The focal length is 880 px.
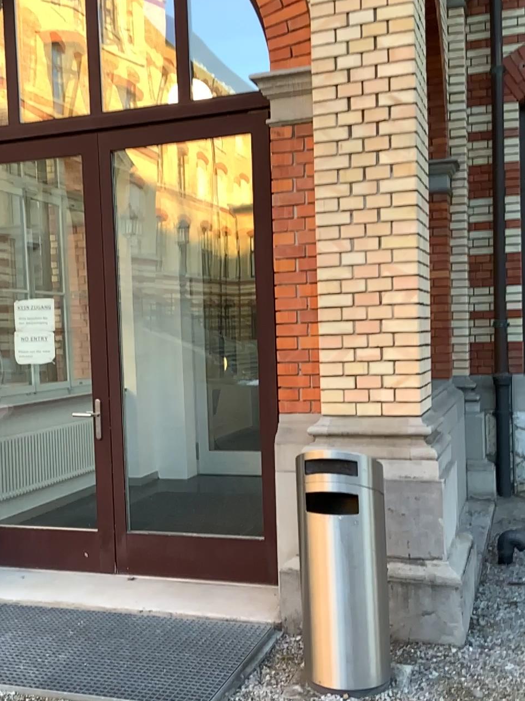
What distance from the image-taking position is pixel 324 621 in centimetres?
371

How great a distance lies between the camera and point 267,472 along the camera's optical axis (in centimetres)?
485

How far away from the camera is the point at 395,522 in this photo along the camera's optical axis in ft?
14.3

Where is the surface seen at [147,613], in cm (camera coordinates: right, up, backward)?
(-63, -144, -473)

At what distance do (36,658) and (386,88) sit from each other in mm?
3283

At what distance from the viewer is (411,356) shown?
444cm

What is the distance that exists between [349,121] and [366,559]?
2.19 metres

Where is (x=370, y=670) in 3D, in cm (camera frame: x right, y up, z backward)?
(46, -137, -376)

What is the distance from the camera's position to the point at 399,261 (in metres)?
4.45

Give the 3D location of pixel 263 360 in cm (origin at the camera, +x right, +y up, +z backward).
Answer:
(0, -6, -486)

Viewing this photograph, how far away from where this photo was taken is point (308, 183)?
4647mm

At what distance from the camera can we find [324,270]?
4.58 m

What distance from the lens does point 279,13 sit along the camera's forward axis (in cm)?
474

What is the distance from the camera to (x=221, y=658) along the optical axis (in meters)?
4.01
